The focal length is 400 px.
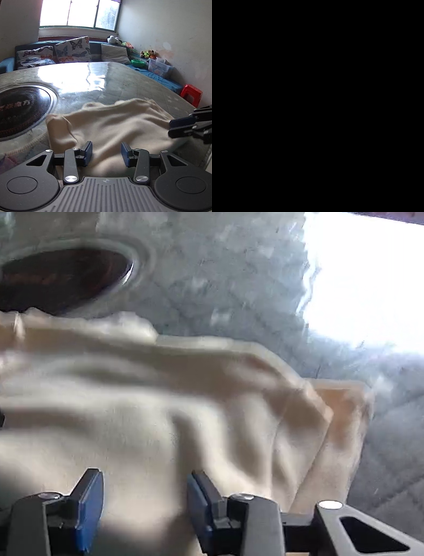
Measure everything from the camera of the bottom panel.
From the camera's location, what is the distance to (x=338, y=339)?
0.303m

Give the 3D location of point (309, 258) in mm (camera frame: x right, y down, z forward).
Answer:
(114, -141, 432)

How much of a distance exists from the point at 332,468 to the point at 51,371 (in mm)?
187

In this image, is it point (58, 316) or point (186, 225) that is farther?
point (186, 225)

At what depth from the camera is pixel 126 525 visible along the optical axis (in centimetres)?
15.3

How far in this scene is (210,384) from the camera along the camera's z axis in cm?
23.4

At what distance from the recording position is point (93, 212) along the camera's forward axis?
0.650m

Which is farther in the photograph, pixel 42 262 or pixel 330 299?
pixel 42 262

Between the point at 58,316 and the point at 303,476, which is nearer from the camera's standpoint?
the point at 303,476

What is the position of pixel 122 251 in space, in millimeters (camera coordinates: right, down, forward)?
(-109, -168, 476)

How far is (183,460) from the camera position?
7.52 inches

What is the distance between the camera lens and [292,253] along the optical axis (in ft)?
1.467

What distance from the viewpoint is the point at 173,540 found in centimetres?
14.5

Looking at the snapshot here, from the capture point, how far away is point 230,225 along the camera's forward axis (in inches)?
21.03

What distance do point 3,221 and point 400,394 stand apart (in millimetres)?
754

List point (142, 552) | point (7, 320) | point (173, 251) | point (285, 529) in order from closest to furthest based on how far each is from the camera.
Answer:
point (285, 529) → point (142, 552) → point (7, 320) → point (173, 251)

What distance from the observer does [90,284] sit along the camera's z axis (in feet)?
1.327

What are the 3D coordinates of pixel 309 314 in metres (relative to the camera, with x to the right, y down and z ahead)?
(0.084, -0.059, 0.333)

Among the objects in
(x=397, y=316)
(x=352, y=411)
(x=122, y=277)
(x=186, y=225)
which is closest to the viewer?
(x=352, y=411)

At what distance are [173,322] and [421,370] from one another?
0.203 meters

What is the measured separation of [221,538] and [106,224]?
0.587 m

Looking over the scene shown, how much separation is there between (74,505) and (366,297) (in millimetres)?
343

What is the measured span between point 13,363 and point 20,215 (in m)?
0.603
